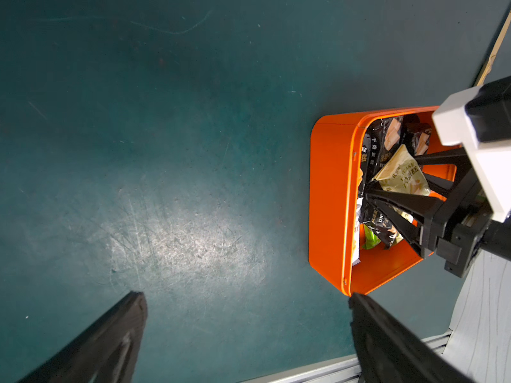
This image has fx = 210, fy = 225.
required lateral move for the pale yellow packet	Right.
